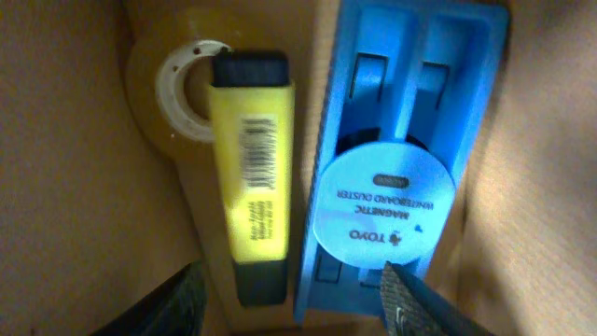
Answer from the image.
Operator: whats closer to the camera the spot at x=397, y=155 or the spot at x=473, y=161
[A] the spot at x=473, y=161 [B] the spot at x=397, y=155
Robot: [B]
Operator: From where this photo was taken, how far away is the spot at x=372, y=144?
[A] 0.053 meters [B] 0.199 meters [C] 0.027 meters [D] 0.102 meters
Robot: [D]
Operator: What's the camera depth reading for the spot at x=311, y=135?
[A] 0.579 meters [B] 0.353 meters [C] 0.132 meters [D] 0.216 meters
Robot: [C]
